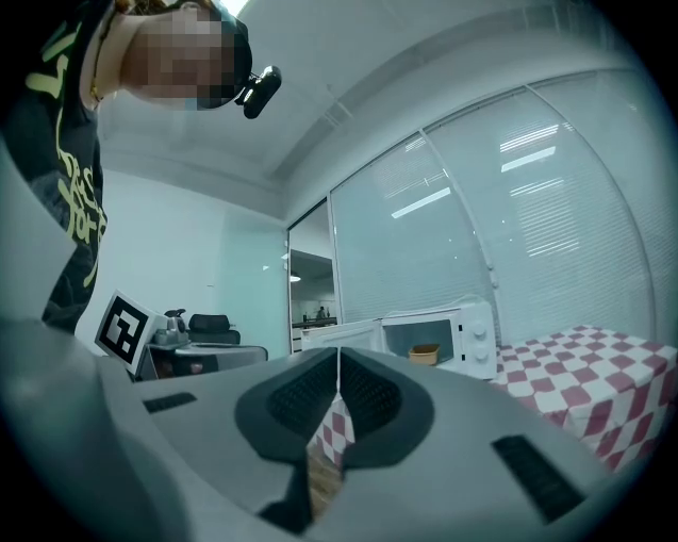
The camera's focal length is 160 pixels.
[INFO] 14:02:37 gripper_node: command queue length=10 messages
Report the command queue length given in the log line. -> 10 messages
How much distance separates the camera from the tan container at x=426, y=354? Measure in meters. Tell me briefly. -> The depth is 0.53 meters.
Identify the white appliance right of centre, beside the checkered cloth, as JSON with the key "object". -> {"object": "microwave"}
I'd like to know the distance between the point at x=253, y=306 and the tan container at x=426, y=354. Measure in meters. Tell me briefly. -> 1.71 meters
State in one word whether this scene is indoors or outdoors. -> Indoors
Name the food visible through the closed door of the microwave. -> The microwave door is open.
